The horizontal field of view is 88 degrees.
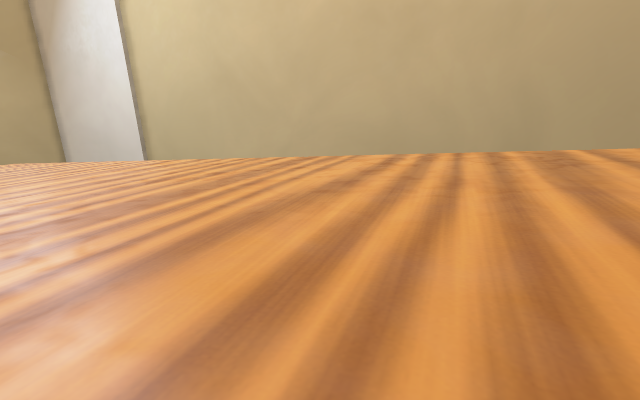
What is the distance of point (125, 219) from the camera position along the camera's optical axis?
243 millimetres

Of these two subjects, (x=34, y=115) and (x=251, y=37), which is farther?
(x=34, y=115)

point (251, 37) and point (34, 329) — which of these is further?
point (251, 37)

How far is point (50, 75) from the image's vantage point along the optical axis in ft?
4.873

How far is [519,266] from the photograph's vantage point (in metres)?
0.131

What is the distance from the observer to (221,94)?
47.71 inches

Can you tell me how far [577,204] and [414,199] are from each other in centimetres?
9.8

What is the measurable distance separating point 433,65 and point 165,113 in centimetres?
100.8

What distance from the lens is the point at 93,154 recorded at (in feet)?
4.936

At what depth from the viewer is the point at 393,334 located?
9.5cm

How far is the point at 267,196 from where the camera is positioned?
289 millimetres

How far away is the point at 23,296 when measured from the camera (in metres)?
0.133

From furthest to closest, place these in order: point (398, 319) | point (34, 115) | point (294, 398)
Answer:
point (34, 115) → point (398, 319) → point (294, 398)

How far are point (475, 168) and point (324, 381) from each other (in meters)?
0.335

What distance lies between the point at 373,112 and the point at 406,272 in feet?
3.133

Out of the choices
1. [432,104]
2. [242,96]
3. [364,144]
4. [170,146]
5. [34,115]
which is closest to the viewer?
[432,104]

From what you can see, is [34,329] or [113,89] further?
[113,89]

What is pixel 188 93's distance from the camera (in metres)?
1.263

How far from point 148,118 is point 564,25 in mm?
1408

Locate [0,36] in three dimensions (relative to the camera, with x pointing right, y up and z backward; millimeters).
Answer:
(-1283, 657, -1345)

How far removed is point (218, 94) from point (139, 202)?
1016 mm

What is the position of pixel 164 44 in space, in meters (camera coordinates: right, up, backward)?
(-0.581, 0.581, -1.251)

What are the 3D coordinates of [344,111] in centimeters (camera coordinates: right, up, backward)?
(7.8, 28.1, -106.2)
